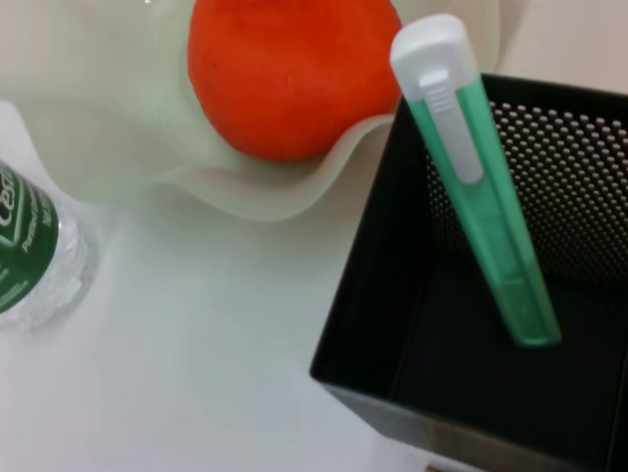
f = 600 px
What depth does the camera see the spot at (117, 38) at, in centimetres?
=> 28.5 cm
What depth does the camera see the spot at (392, 386) at, in centimetres?
=> 21.0 cm
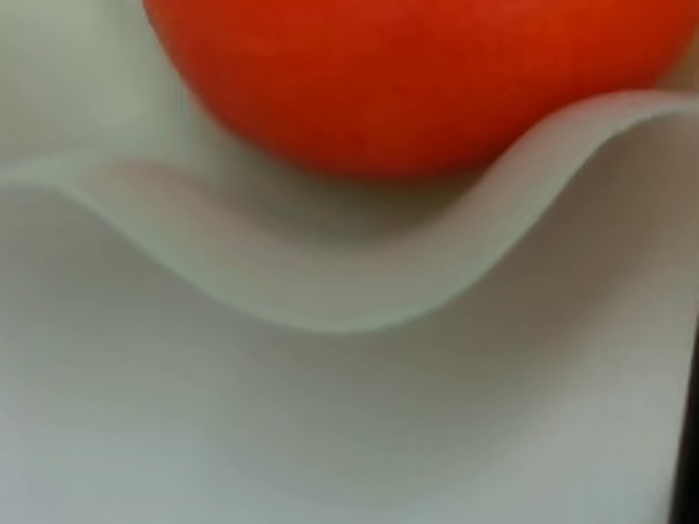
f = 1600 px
What depth does the camera see the spot at (538, 43) at, in centimetres?
=> 21.3 cm
What depth does the camera see the spot at (223, 62) at, in centimetres?
=> 22.6 cm
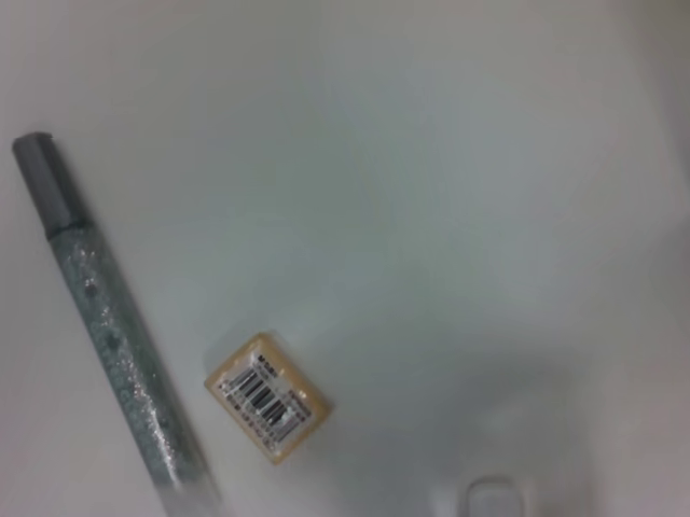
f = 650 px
What depth does the camera see the spot at (595, 252) at, in centimetres?
=> 20.3 cm
What depth does the camera see the spot at (36, 24) at, in centimetres?
=> 21.6 cm
